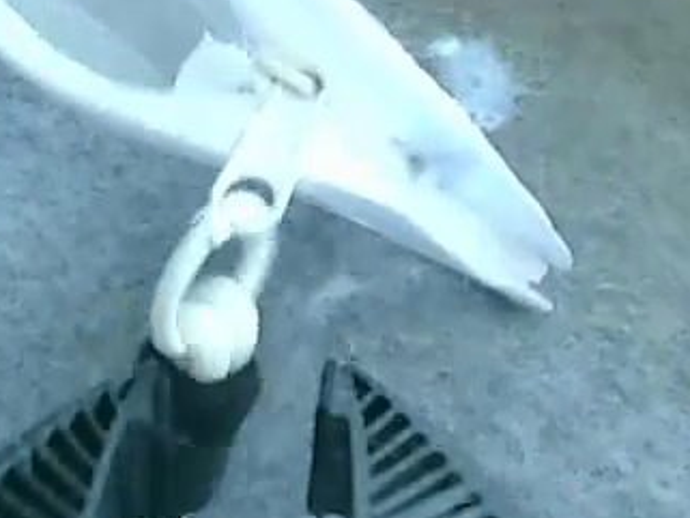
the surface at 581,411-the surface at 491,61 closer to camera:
The surface at 581,411.
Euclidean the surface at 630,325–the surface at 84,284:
0.171 meters.
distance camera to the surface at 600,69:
0.433 meters.
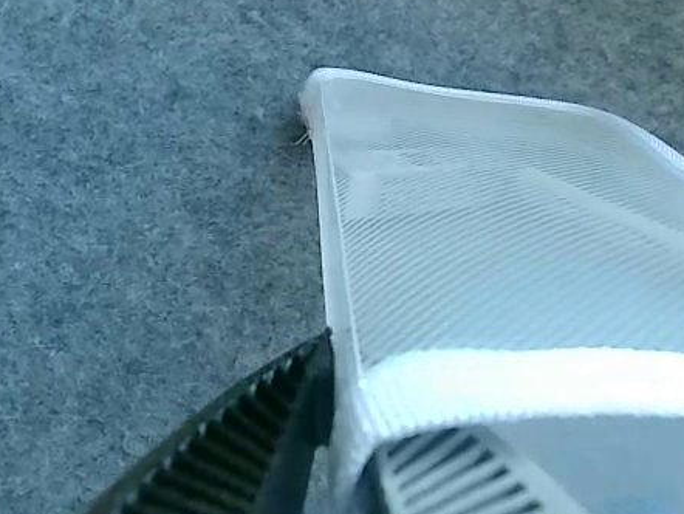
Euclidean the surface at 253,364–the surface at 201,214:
0.063 meters.
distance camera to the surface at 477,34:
0.306 meters.
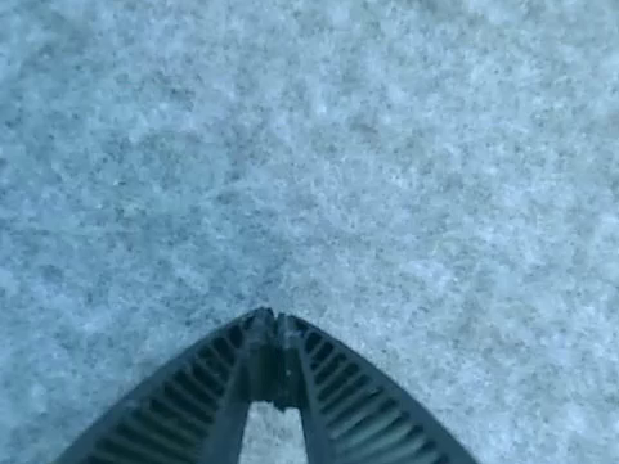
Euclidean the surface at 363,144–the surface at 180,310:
0.058 meters.
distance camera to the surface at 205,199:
0.134 meters.
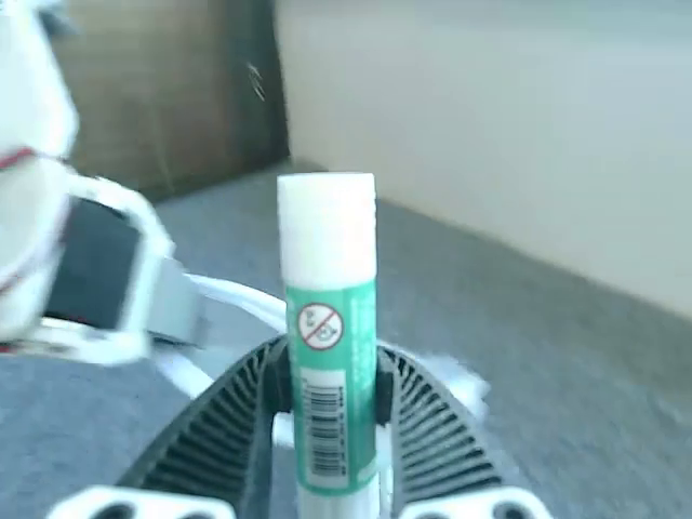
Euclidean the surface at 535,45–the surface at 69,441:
0.476 meters.
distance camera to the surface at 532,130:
0.478 meters.
